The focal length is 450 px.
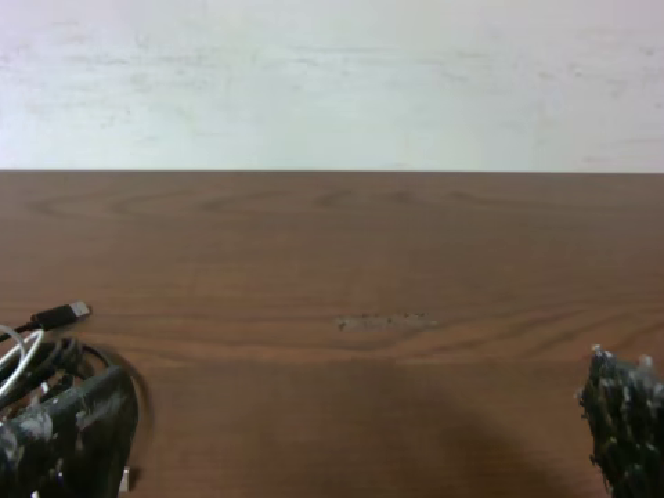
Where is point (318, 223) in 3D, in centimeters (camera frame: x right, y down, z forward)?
(-1.4, -2.8, 48.8)

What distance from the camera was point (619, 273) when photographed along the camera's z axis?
413 millimetres

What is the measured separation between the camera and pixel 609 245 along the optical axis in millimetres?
452

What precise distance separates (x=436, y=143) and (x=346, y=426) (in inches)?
16.40

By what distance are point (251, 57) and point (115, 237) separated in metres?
0.256

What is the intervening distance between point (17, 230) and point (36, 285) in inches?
4.63

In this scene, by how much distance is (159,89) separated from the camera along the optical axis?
0.550m

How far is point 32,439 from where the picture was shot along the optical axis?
0.069 meters

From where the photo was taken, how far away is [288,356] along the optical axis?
12.90 inches

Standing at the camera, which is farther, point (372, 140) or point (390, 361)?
point (372, 140)

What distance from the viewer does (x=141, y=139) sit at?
0.584 meters

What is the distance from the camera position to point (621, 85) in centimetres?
54.4

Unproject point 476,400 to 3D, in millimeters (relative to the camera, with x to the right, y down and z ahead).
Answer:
(96, 100, 294)

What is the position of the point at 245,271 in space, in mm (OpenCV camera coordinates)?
(-78, 21, 414)

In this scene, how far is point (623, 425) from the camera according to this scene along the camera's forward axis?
8.0cm

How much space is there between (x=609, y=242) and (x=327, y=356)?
1.090 feet

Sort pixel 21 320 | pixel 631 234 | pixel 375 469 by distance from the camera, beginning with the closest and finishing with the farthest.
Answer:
pixel 375 469 → pixel 21 320 → pixel 631 234

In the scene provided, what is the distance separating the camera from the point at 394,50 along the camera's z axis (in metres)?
0.525

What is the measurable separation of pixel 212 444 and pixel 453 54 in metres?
0.483

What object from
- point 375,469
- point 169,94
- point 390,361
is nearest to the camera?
point 375,469

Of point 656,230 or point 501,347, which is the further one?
point 656,230

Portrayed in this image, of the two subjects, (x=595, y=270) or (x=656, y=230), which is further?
(x=656, y=230)

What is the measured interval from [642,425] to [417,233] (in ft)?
1.319
